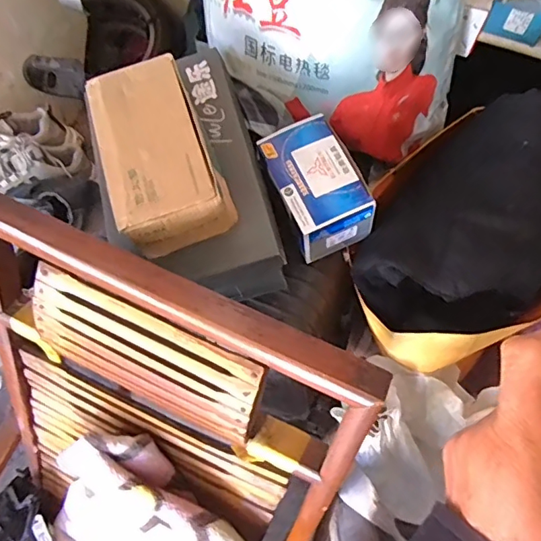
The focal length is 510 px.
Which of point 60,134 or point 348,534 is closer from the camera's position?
point 60,134

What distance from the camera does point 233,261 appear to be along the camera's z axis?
1.756ft

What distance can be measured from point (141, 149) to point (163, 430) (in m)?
0.322

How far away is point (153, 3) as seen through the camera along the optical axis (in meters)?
1.178

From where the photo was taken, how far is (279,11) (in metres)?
0.557

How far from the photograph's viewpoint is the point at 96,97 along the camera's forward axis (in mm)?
544

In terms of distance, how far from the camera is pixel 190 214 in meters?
0.493

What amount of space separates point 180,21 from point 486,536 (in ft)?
4.123

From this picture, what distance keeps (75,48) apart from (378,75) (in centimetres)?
69.8

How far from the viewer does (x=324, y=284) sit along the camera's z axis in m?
0.653

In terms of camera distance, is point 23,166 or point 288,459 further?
point 23,166

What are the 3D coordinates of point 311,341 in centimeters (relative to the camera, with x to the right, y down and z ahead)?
(3.5, 6.2, 44.7)

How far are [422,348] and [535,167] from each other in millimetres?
246

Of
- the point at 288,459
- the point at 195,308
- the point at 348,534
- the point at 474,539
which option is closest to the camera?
the point at 474,539

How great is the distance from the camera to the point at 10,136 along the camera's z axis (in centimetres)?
81.4

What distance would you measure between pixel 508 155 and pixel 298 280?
287 millimetres

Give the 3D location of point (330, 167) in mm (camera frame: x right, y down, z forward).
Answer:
(67, -116, 576)

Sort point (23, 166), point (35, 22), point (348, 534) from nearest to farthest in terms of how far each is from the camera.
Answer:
point (23, 166) → point (35, 22) → point (348, 534)

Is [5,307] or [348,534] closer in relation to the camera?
[5,307]

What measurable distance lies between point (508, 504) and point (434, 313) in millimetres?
434

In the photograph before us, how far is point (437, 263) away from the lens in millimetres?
566

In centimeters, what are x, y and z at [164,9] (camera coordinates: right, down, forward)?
(-24.9, -61.3, 119.0)

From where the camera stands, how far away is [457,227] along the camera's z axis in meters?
0.575
